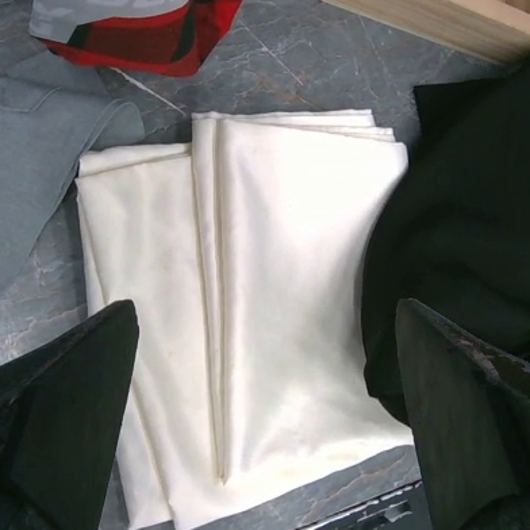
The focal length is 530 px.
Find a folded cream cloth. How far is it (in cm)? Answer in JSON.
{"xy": [264, 322], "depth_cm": 33.8}
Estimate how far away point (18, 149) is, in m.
0.290
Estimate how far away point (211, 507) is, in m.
0.324
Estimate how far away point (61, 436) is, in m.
0.093
